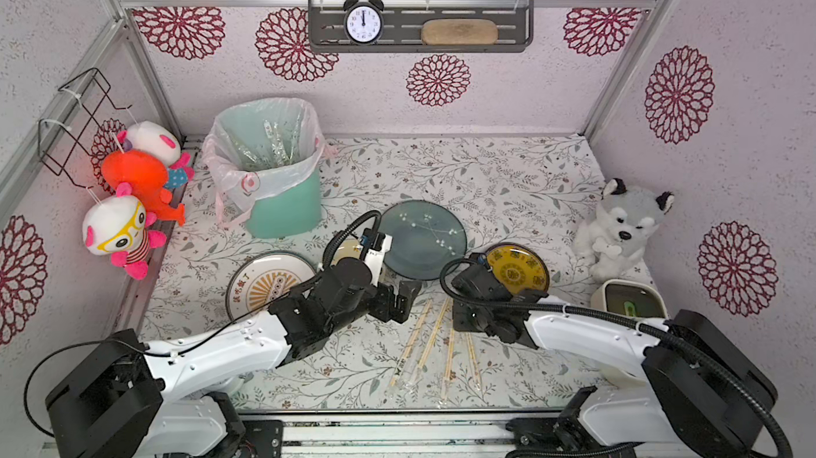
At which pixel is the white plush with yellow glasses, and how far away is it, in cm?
(119, 228), 81.1 cm
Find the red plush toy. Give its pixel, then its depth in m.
(144, 172), 0.883 m
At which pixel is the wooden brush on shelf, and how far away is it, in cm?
(434, 32), 92.3 cm
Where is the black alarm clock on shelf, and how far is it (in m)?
(364, 10), 0.907 m
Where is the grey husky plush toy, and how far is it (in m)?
(623, 223), 0.850 m
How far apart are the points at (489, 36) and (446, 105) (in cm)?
31.4
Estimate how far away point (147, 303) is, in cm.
93.6
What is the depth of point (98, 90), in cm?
85.4
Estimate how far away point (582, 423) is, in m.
0.638
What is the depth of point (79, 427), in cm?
42.5
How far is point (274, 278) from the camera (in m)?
0.955
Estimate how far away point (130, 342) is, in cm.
45.2
